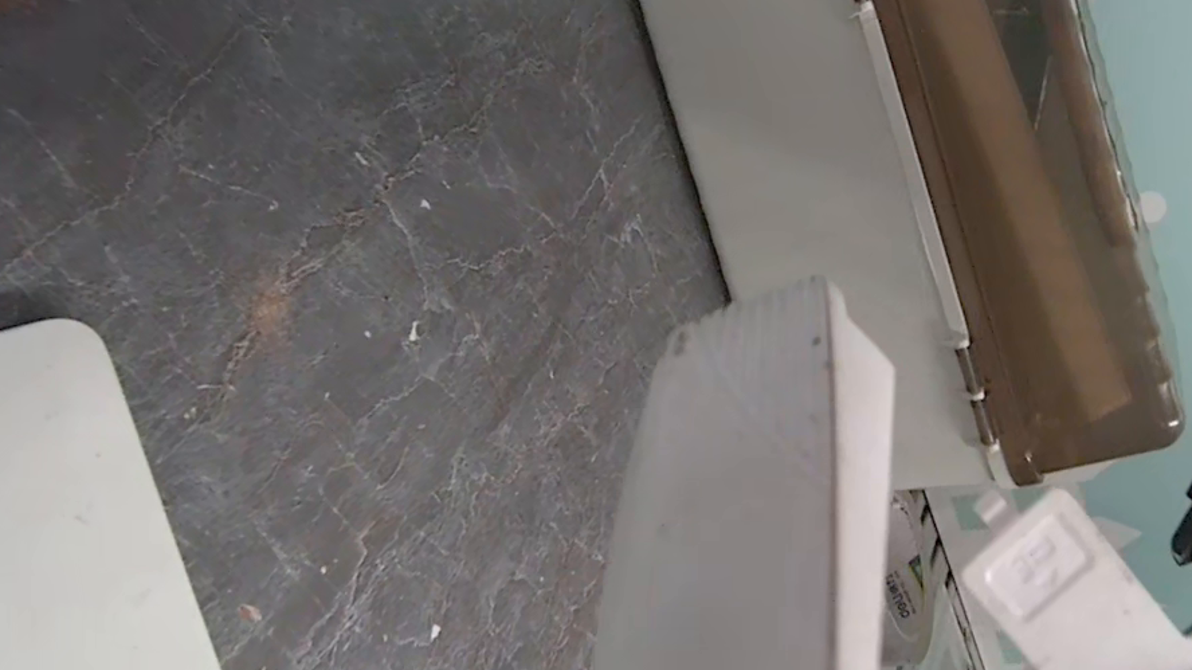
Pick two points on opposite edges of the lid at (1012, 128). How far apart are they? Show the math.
Physical size ≈ 9.2 cm
Opposite edges: (917, 155), (1110, 102)
Apparent size = sqrt((1110 - 917)^2 + (155 - 102)^2) = 200 px
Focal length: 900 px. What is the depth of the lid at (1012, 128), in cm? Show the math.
Depth = focal length * physical size / apparent size = 900 * 9.2 / 200 = 41.4 cm
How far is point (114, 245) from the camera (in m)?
0.240
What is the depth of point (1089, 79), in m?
0.431
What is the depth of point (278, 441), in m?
0.266
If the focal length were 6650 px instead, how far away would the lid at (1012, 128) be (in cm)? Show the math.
Depth = focal length * physical size / apparent size = 6650 * 9.2 / 200 = 305.9 cm
